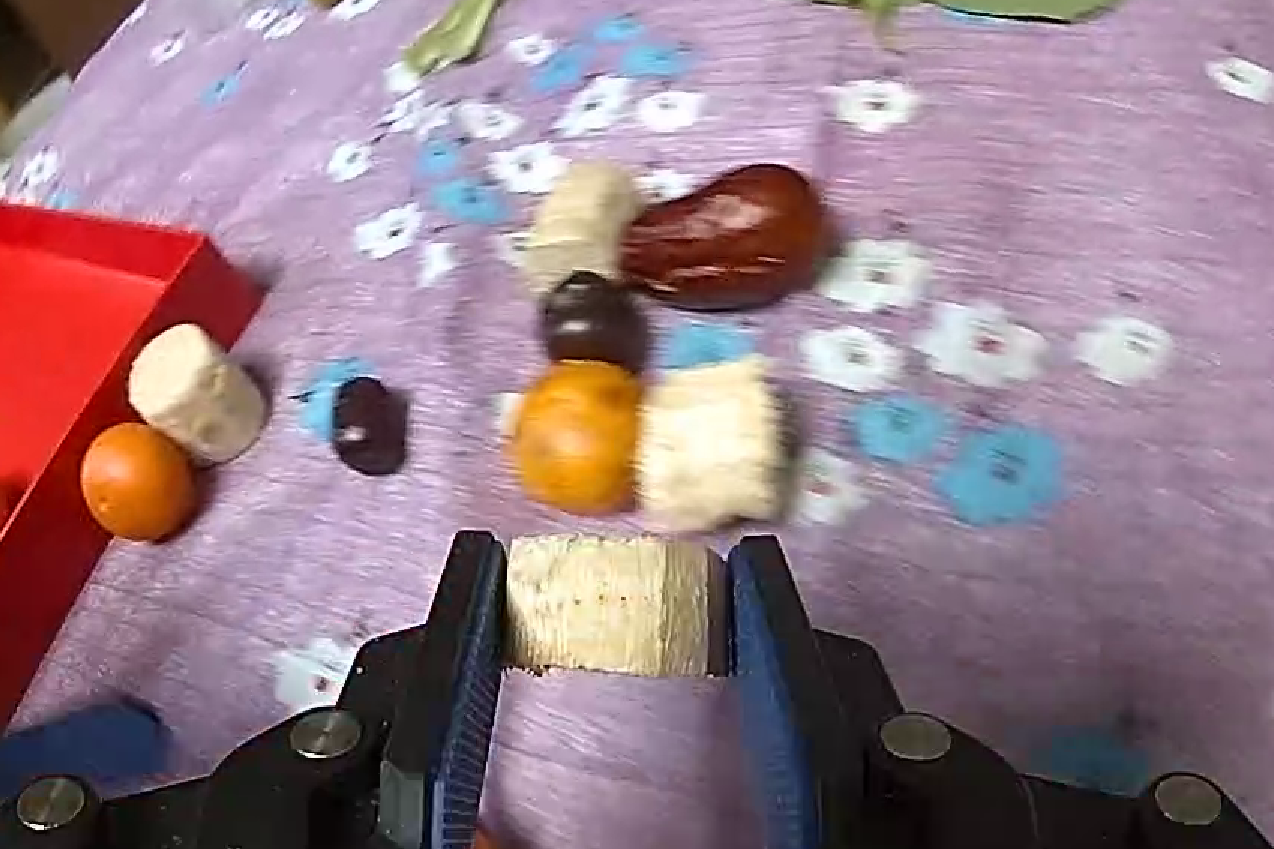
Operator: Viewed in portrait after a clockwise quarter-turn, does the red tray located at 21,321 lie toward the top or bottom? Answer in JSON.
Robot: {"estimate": "top"}
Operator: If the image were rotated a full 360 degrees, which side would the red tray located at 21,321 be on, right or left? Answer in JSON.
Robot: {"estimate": "left"}
